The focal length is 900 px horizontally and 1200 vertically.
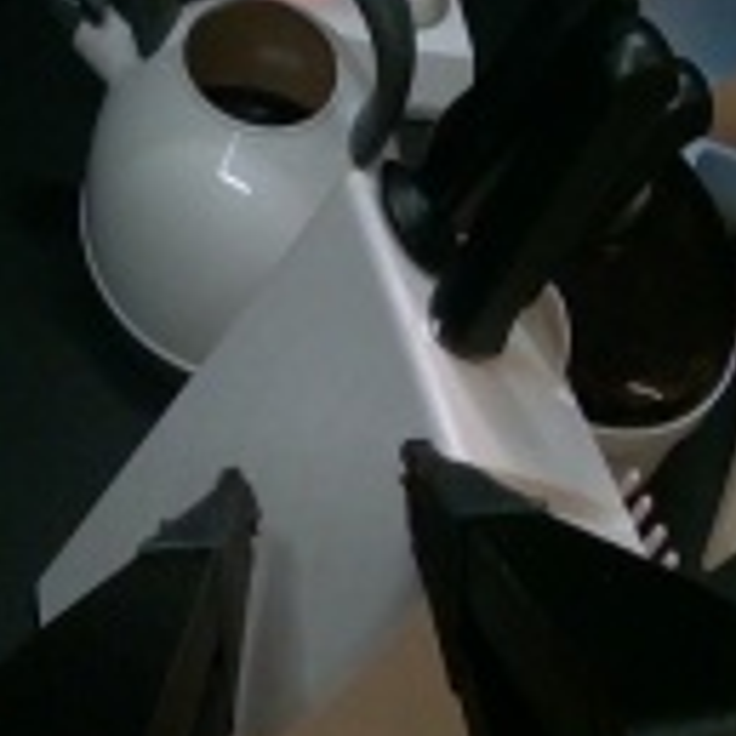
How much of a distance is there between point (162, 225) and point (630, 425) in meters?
0.156

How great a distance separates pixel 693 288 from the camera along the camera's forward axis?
278 mm

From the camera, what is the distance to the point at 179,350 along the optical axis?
31.0 cm

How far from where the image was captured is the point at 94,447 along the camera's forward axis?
0.992ft

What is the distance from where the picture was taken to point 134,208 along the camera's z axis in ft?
0.987

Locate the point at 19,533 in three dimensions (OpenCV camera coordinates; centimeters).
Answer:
(-11.2, 4.0, 28.3)

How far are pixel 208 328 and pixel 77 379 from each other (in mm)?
52

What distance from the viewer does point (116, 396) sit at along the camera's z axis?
314 mm

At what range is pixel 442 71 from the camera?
0.385 metres

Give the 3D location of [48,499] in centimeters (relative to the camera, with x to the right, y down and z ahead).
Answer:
(-10.6, 3.3, 29.0)

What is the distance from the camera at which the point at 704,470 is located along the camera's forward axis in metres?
0.350

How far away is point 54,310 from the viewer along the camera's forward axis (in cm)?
32.5

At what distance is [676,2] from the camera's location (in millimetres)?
422

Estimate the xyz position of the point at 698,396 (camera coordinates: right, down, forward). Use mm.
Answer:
(94, 6, 261)
